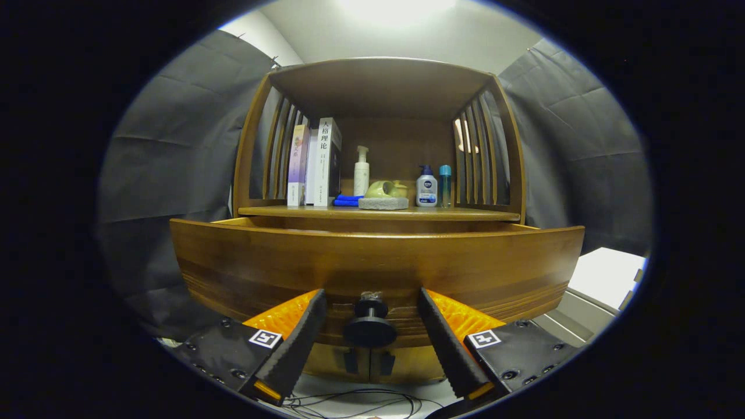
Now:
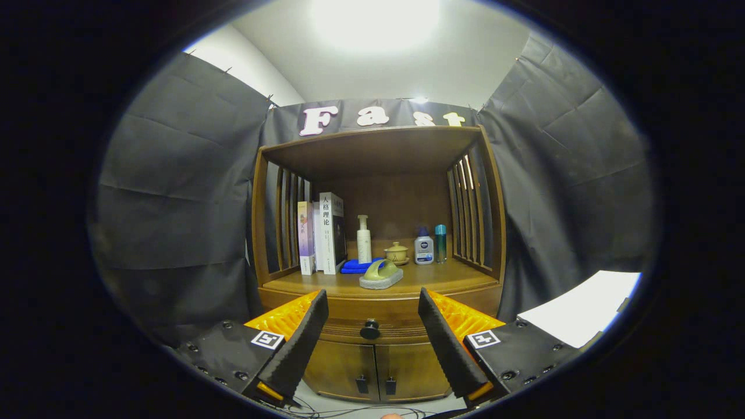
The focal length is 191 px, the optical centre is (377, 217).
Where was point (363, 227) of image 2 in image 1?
[362, 160]
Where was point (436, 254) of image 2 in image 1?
[440, 197]
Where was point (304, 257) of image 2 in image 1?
[292, 184]
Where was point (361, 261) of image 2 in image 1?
[357, 194]
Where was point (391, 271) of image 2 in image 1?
[396, 195]
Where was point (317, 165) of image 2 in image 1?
[321, 96]
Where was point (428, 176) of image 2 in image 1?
[433, 123]
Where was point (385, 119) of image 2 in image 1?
hidden
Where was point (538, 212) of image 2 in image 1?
[537, 184]
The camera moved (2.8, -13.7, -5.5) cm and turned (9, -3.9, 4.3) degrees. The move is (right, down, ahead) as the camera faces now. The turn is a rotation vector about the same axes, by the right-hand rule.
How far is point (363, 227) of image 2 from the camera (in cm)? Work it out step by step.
Same point in image 1: (362, 160)
Lens distortion: too large to triangulate
Estimated depth: about 61.9 cm
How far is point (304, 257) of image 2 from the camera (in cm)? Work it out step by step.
Same point in image 1: (292, 184)
Lens distortion: too large to triangulate
Estimated depth: about 50.4 cm
